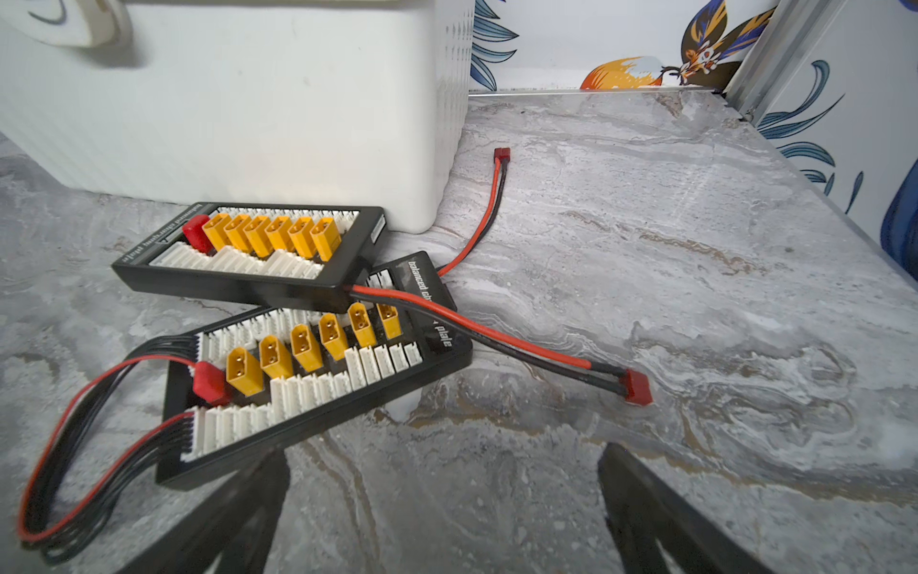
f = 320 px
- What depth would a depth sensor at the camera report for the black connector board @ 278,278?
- 6.2 inches
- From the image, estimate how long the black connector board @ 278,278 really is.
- 5.7 inches
